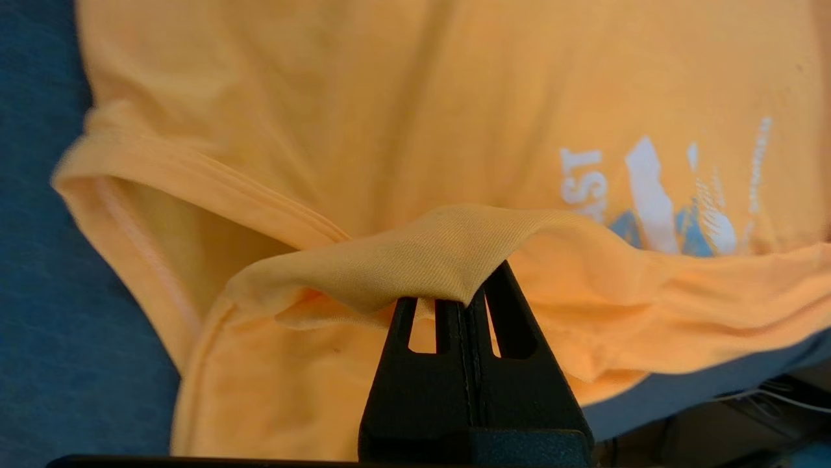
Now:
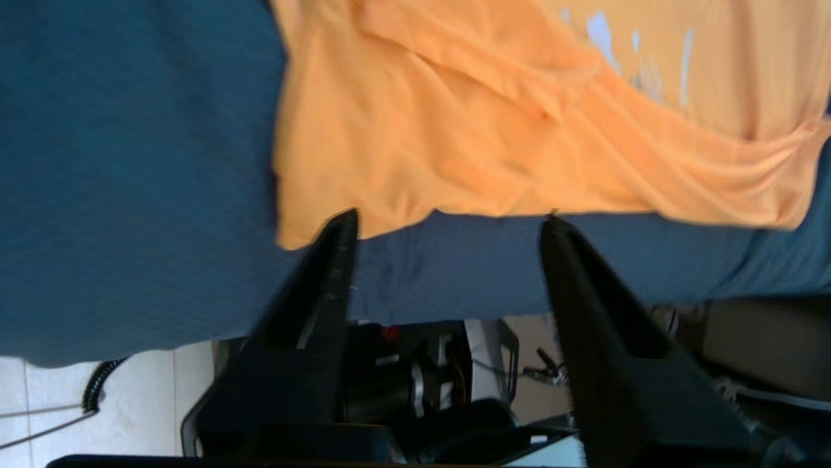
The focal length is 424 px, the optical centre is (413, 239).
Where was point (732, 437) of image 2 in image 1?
on the gripper
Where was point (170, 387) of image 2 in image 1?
hidden
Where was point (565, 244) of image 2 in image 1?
on the gripper
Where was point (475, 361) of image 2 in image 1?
hidden
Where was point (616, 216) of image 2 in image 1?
hidden
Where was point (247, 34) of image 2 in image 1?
[125, 338]
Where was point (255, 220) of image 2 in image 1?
out of view
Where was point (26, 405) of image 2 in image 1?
out of view
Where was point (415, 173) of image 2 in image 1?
hidden
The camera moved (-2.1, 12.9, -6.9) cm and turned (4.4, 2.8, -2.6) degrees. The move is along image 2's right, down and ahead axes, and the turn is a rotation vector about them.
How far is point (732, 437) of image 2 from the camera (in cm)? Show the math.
Match in image 1: it moves with the camera, so can't triangulate
Depth by eye ≈ 6.8 cm
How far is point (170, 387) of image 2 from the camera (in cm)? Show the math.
Match in image 1: hidden, so can't triangulate
Depth by eye ≈ 72.7 cm
